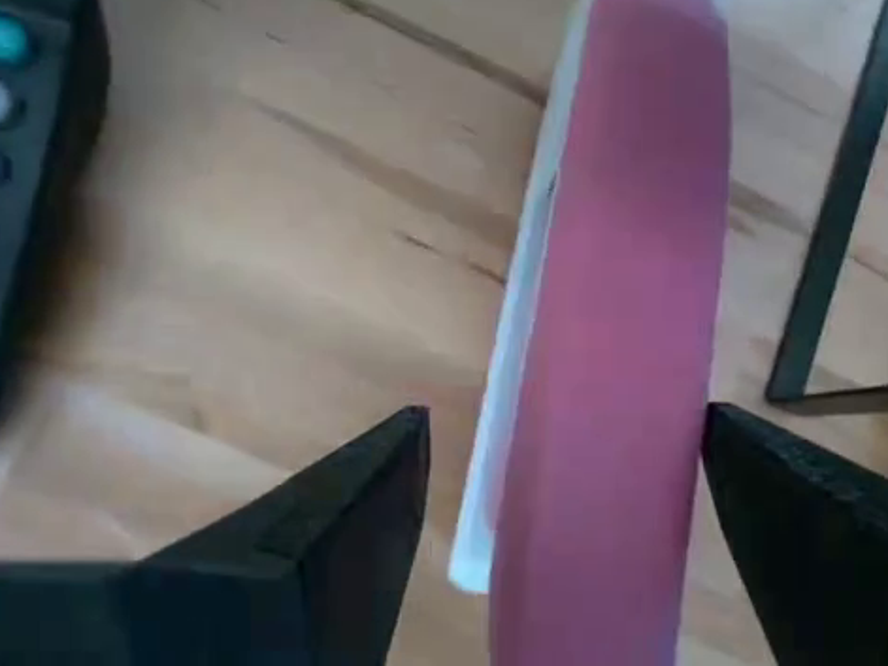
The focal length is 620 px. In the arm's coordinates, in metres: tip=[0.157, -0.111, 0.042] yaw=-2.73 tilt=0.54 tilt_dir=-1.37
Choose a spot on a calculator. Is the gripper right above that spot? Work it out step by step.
Calculator: pixel (14, 40)
Where the gripper would land: (579, 429)
Error right in the image ≈ -0.117 m
Error up in the image ≈ 0.080 m
Image right, in the arm's axes = (cos(yaw), sin(yaw)) = (cos(-2.73), sin(-2.73)) = (-0.916, -0.400)
Image up, in the arm's axes = (-sin(yaw), cos(yaw)) = (0.400, -0.916)
Move = error right × image right + error up × image up = -0.117 × (-0.916, -0.400) + 0.080 × (0.400, -0.916) = (0.139, -0.026) m
Target = tip + move = (0.157, -0.111) + (0.139, -0.026) = (0.296, -0.137) m
Length of the move = √(0.139² + (-0.026)²) = 0.141 m
Lined up (within 0.02 m)? 0.141 ≥ 0.02, so no
